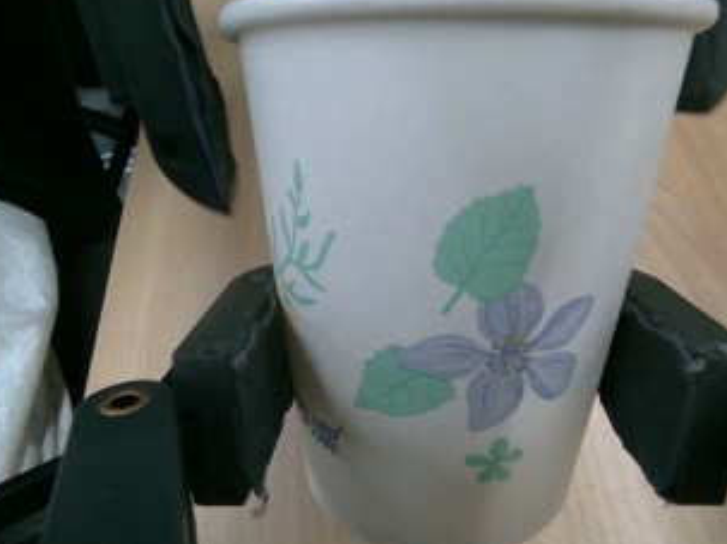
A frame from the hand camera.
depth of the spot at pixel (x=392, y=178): 6.1 cm.
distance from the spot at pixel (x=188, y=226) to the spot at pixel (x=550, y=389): 22.2 cm.
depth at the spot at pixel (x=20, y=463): 20.5 cm.
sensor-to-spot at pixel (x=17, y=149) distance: 34.1 cm.
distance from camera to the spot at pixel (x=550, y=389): 7.5 cm.
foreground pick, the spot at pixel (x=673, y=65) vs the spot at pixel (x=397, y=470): The spot at pixel (x=673, y=65).
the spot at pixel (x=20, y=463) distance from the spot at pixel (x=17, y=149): 22.1 cm.
